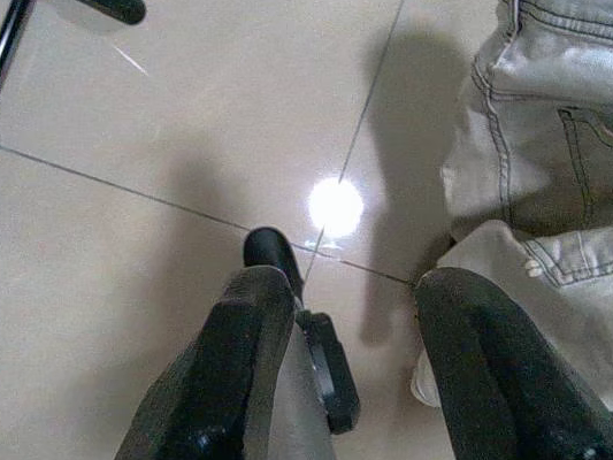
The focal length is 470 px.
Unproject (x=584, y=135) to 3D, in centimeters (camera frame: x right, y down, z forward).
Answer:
(20.8, -7.1, 34.4)

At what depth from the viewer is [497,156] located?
41.1 centimetres

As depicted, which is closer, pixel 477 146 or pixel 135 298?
pixel 477 146

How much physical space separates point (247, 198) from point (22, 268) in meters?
0.319

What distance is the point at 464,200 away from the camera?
46.5 cm

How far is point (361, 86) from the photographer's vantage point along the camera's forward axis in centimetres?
62.7

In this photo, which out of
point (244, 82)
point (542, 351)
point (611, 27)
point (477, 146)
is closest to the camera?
point (542, 351)

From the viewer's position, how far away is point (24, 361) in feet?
2.128

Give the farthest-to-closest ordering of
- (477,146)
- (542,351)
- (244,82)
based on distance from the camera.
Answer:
(244,82) → (477,146) → (542,351)

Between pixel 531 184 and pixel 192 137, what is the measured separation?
16.60 inches

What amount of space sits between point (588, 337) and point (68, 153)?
0.622 metres

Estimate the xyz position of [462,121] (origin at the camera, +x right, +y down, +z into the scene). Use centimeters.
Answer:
(14.2, -9.9, 42.3)

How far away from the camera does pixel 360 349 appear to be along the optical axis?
666mm

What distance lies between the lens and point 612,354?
0.864 ft

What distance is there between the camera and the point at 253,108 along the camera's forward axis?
62.5cm

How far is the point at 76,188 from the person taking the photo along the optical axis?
2.086 ft

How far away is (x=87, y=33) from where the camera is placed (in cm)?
60.5

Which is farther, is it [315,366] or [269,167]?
[269,167]

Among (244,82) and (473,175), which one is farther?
(244,82)

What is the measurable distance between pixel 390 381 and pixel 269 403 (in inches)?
24.96

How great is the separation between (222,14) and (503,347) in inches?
24.86

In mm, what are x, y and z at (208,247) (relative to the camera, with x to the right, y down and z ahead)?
(-134, 25, 644)

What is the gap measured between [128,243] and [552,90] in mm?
540
